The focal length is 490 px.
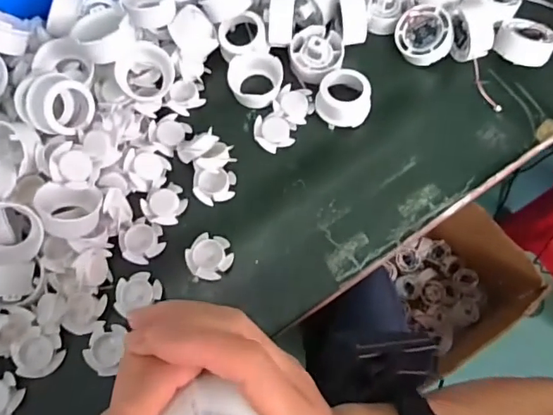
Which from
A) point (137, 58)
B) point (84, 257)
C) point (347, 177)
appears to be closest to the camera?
point (84, 257)

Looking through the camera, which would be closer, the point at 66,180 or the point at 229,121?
the point at 66,180

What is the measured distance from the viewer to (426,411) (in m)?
0.296

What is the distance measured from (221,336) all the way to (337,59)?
14.73 inches

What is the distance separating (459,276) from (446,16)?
2.486 ft

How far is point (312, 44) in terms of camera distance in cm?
49.0

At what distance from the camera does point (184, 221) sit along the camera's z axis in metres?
0.463

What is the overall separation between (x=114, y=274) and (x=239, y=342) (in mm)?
274

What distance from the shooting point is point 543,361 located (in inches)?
44.26

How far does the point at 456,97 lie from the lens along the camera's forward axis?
0.531 meters

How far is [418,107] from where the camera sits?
1.775 feet

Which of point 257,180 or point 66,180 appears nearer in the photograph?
point 66,180

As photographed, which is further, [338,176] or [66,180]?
[338,176]

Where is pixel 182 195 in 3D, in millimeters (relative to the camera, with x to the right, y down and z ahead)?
(-89, -12, 468)

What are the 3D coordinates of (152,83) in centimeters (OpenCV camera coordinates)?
(-12.5, -12.5, 49.6)

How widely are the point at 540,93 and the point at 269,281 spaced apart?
326 millimetres

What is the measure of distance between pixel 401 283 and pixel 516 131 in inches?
26.32

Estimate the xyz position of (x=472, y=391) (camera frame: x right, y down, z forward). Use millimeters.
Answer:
(132, 125, 333)

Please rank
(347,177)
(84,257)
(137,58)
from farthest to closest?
(347,177) > (137,58) > (84,257)

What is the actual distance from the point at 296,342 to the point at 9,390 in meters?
0.243

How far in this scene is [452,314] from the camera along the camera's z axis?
1063 millimetres

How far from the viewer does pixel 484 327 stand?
1.058 m

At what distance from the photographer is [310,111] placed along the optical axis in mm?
495
